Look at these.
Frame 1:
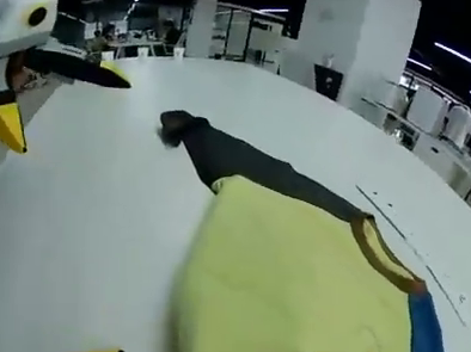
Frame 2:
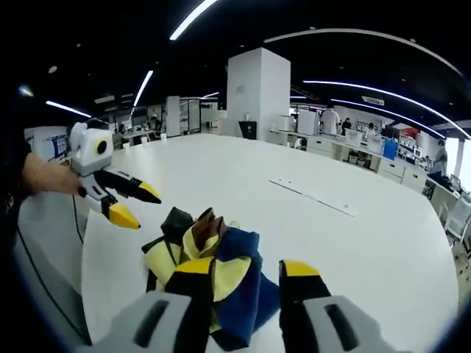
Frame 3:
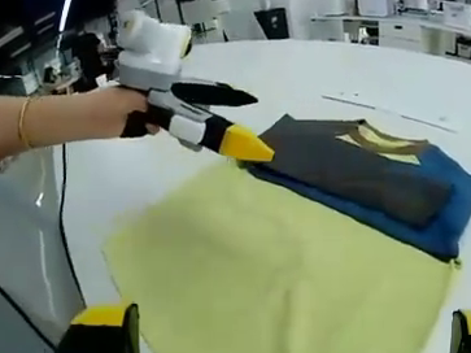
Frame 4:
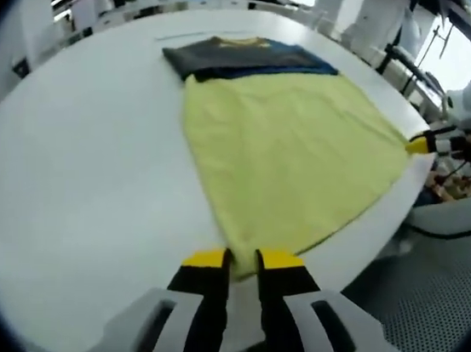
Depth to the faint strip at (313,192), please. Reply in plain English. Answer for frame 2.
Along the camera's viewing axis, the faint strip at (313,192) is 17.1 inches out.

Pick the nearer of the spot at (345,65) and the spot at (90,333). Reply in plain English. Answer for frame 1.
Of the spot at (345,65) and the spot at (90,333), the one in front from the camera's view is the spot at (90,333).

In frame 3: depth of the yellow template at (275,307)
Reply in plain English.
Judging by eye, the yellow template at (275,307) is 8.6 inches from the camera.

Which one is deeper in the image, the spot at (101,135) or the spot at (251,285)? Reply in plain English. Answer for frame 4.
Between the spot at (251,285) and the spot at (101,135), the one lying at greater depth is the spot at (101,135).

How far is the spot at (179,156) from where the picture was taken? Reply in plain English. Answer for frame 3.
The picture puts the spot at (179,156) at a depth of 19.3 inches.

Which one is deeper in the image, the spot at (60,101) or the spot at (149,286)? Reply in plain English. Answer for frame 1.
From the camera's viewpoint, the farther of the spot at (149,286) and the spot at (60,101) is the spot at (60,101).

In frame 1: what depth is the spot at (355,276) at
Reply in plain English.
Looking through the camera, the spot at (355,276) is about 8.6 inches away.

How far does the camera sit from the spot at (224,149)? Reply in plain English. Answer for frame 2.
The spot at (224,149) lies at roughly 37.2 inches from the camera.

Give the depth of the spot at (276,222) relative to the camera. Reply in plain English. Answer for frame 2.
Measured from the camera, the spot at (276,222) is 12.1 inches away.

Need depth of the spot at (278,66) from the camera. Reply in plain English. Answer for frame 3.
Judging by eye, the spot at (278,66) is 33.5 inches from the camera.

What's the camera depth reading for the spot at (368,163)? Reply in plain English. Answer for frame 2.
Seen from the camera, the spot at (368,163) lies at a depth of 126.1 inches.

